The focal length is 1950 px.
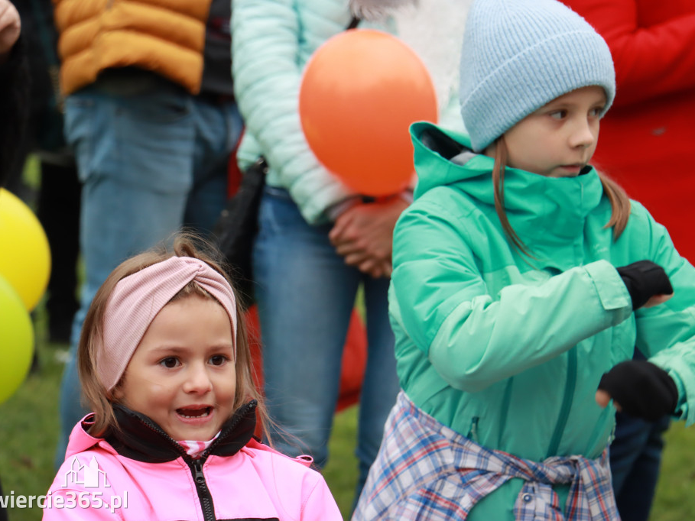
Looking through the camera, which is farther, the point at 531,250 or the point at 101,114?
the point at 101,114

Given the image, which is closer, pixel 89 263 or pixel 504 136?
pixel 504 136

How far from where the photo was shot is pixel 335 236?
533cm

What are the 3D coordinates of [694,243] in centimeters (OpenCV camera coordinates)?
(104, -5, 581)

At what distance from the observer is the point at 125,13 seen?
6.01m

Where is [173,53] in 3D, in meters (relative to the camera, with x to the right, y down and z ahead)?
(-0.55, -0.66, 6.20)

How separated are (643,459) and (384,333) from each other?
1007mm

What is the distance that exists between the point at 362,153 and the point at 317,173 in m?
0.30

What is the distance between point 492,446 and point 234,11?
207cm

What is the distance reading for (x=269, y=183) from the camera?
5.65 metres

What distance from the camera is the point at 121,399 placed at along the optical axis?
3708mm

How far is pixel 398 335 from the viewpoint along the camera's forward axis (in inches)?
173

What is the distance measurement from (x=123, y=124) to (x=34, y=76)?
2290 millimetres

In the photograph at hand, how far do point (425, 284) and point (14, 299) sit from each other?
114 inches

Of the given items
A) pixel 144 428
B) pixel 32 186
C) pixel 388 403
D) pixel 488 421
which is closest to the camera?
pixel 144 428

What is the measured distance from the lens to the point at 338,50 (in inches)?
201

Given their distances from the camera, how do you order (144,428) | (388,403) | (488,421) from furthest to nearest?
(388,403) → (488,421) → (144,428)

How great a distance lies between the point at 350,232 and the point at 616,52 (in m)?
0.88

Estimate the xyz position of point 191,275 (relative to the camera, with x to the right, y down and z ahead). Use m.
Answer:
(-0.30, 0.03, 3.75)

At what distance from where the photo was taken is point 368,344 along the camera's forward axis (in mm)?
5625

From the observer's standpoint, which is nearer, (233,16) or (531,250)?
(531,250)

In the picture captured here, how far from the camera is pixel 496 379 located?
12.3 ft

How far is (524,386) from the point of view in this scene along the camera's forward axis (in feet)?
13.3
